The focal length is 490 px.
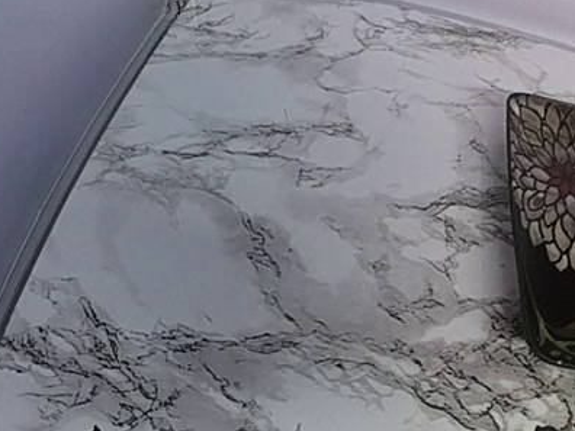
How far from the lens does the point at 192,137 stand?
315mm

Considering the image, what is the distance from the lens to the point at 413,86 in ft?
1.129

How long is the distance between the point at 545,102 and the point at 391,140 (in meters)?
0.115

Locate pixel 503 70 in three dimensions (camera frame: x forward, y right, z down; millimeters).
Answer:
(359, 174, -118)

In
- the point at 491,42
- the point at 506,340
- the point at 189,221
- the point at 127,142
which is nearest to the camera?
the point at 506,340

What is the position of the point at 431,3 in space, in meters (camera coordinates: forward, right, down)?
(0.420, 0.135, -0.201)

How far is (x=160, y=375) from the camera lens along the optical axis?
0.234 meters

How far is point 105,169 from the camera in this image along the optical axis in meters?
0.302

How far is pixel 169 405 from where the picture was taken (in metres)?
0.226

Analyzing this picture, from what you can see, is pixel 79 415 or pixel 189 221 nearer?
pixel 79 415

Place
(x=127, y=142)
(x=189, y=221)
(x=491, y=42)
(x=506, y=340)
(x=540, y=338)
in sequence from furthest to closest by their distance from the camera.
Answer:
(x=491, y=42) > (x=127, y=142) > (x=189, y=221) > (x=506, y=340) > (x=540, y=338)

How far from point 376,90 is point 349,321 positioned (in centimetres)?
17.3

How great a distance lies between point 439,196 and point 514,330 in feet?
0.308

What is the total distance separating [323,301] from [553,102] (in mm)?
213

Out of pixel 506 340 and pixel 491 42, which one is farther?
pixel 491 42

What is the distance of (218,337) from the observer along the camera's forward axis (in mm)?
245

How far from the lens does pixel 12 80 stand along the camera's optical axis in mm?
275

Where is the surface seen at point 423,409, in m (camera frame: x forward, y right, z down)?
(0.224, 0.067, 0.097)

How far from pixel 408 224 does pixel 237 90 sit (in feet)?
0.501

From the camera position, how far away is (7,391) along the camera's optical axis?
0.738ft

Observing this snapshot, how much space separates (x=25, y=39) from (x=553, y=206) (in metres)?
0.357

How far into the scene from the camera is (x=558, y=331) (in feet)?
0.746

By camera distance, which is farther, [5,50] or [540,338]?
[5,50]
